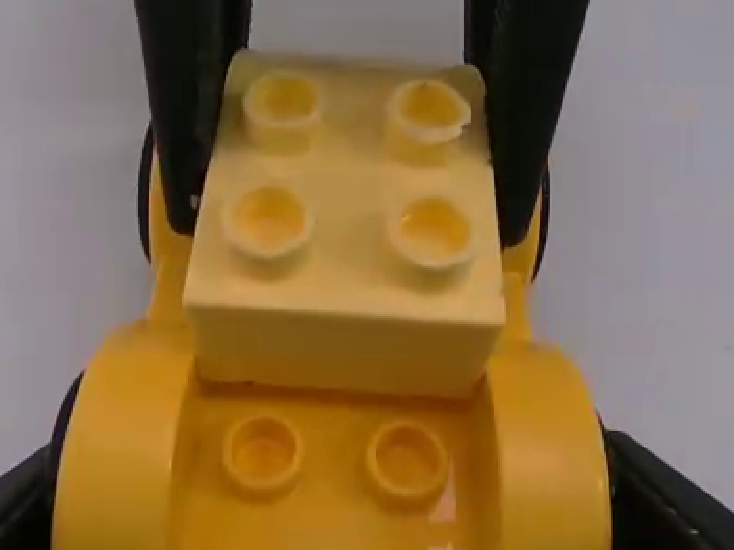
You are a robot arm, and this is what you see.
[request] What distance lies between the paler yellow block and the tips of the gripper?
[reply] 3.4cm
